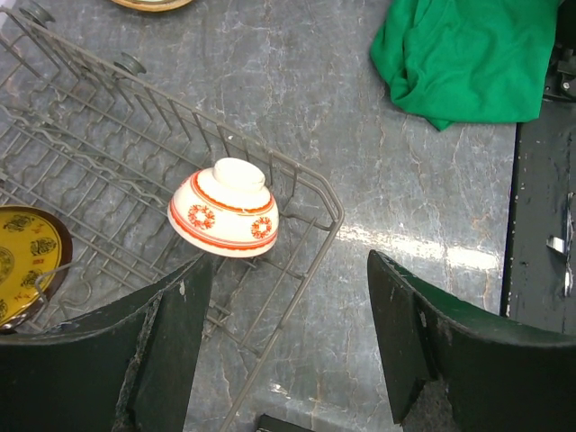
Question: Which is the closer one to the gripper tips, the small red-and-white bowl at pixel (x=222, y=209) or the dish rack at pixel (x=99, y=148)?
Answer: Looks like the small red-and-white bowl.

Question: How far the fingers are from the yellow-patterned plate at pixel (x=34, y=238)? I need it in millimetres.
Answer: My estimate: 331 millimetres.

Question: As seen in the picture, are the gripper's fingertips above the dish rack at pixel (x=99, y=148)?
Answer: No.

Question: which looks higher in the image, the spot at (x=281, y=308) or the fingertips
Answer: In the image, the fingertips appear higher than the spot at (x=281, y=308).

